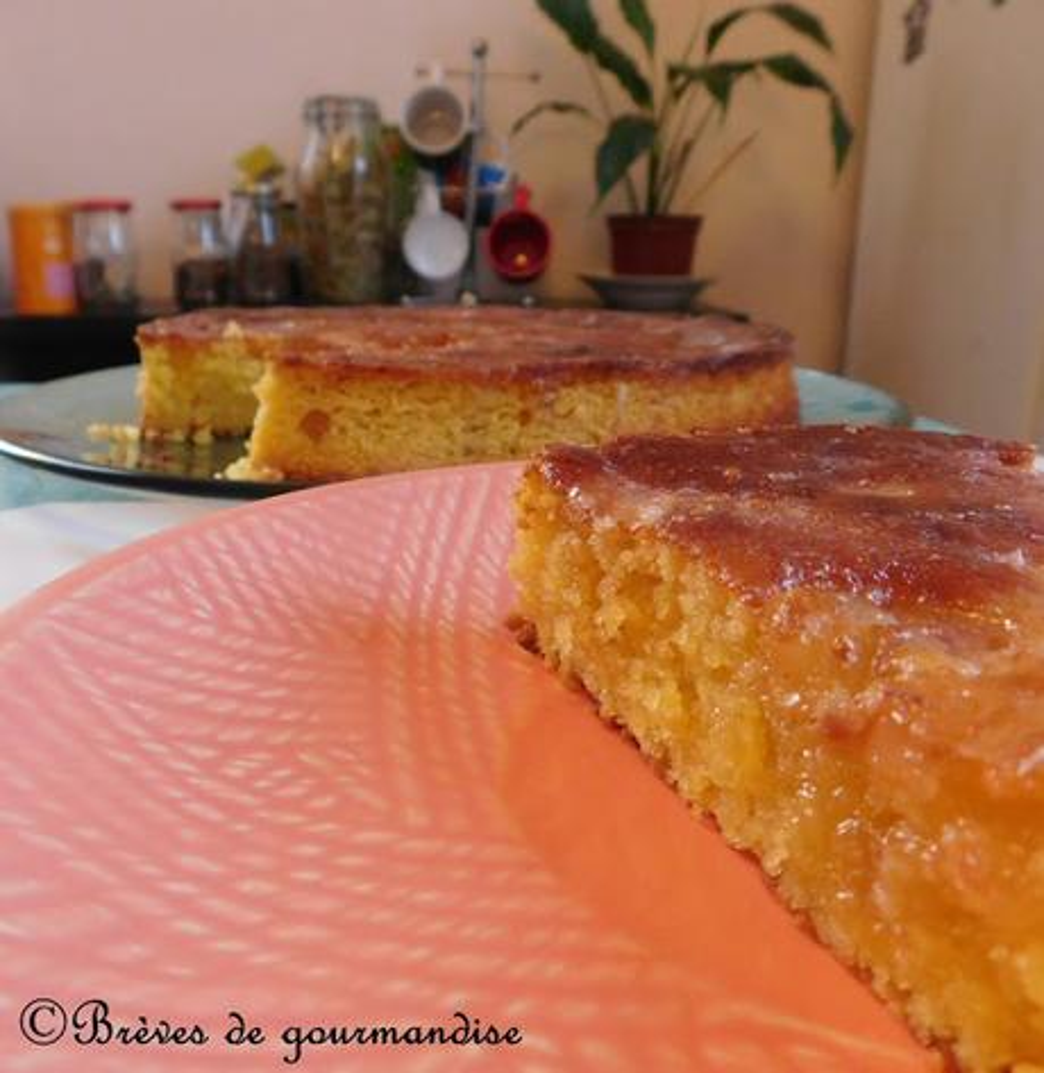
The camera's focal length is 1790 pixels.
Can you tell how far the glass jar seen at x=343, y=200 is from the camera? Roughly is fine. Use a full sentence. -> The image puts the glass jar seen at x=343, y=200 at a depth of 211 cm.
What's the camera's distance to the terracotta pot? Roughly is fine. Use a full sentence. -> The z-distance from the camera to the terracotta pot is 220 cm.
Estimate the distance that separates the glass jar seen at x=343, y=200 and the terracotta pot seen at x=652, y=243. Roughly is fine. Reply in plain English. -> Straight-line distance, the glass jar seen at x=343, y=200 to the terracotta pot seen at x=652, y=243: 38 cm.
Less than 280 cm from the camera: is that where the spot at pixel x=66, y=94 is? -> yes
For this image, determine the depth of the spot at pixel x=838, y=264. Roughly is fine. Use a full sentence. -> From the viewpoint of this photo, the spot at pixel x=838, y=264 is 239 cm away.
